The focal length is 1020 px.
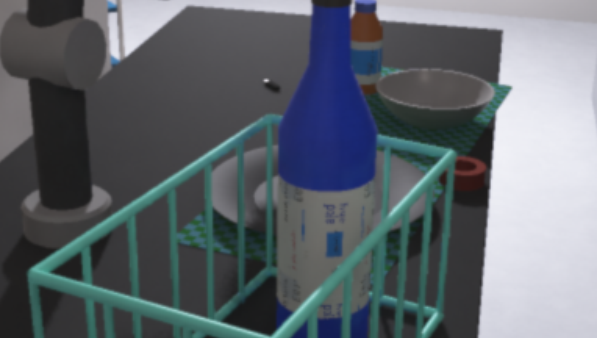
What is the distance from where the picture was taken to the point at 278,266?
0.819 metres

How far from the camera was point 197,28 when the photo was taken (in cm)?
167.6

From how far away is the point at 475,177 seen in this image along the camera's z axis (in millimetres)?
1115

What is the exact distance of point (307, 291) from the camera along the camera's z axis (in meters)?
0.800

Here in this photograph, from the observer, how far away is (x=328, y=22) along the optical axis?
28.90 inches

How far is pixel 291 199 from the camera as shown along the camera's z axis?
77.7 centimetres

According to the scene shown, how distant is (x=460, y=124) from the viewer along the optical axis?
1.268 meters

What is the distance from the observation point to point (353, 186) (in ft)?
2.516

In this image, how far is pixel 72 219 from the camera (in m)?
0.975
